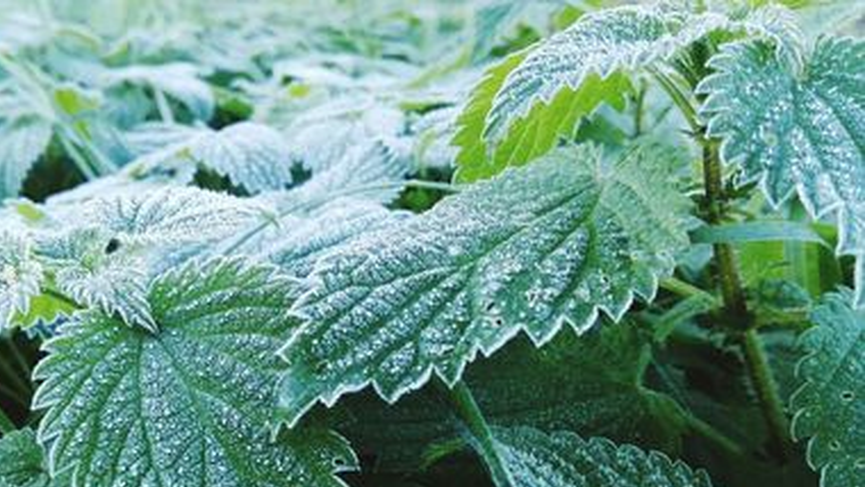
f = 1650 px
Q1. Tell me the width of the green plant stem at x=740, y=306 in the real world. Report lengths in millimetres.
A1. Roughly 5 mm

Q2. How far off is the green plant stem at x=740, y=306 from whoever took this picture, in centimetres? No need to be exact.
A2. Roughly 33 cm

